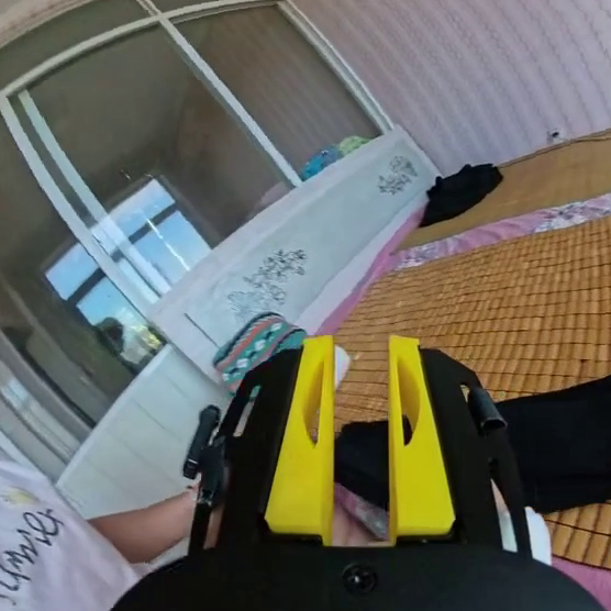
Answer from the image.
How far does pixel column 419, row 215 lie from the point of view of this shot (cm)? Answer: Around 209.5 cm.
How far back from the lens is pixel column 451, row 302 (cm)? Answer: Roughly 100.3 cm.
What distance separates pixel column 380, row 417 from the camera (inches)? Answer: It's about 31.2 in away.
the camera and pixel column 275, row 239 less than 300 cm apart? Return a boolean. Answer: true
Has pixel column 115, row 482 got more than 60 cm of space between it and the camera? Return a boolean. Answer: true
